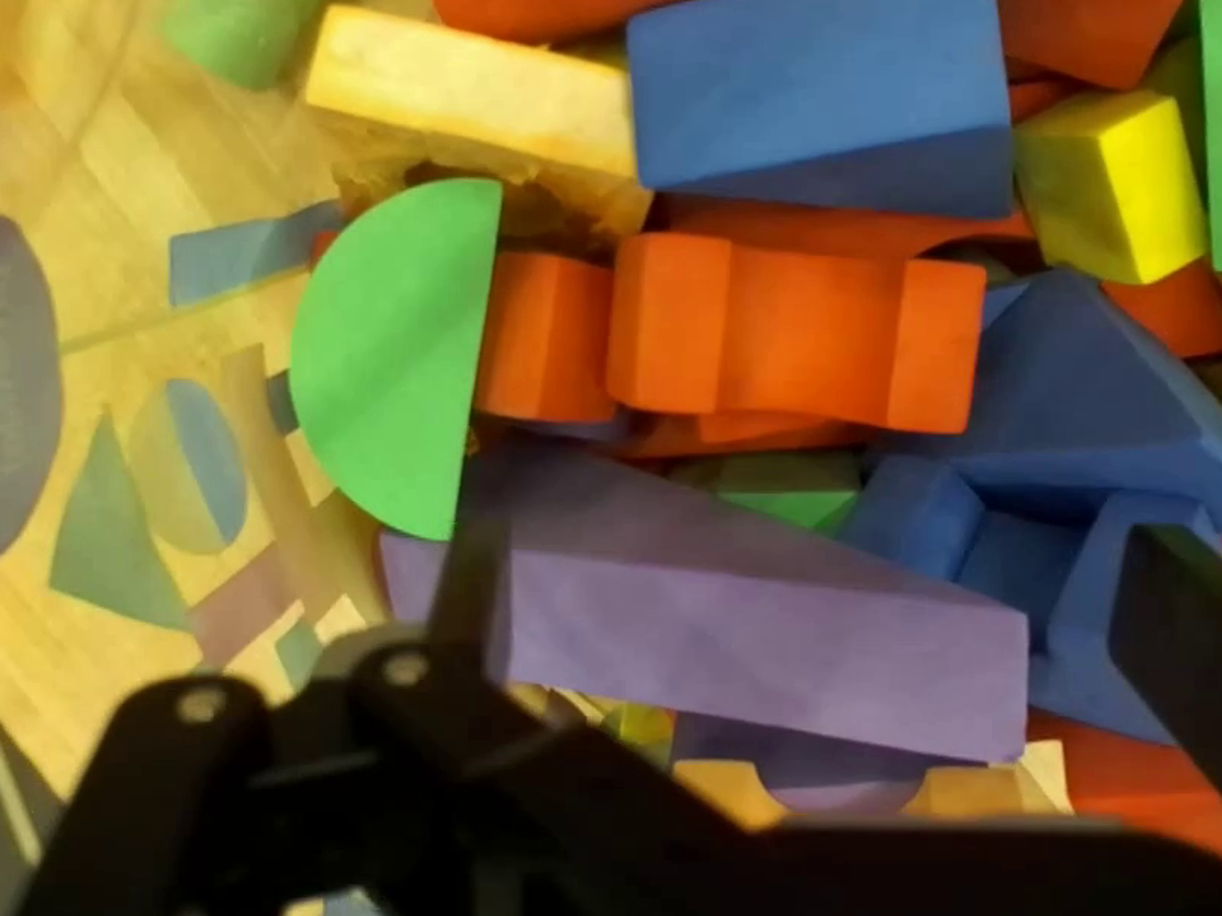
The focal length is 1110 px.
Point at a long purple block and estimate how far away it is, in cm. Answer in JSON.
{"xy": [765, 635], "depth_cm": 24.5}
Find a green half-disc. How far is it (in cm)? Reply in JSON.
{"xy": [394, 362], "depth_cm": 24.0}
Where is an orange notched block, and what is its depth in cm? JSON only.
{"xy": [803, 333], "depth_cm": 24.7}
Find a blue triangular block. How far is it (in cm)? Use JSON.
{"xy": [1098, 409], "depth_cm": 23.5}
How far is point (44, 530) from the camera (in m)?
0.193
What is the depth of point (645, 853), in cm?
8.2
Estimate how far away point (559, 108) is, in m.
0.230
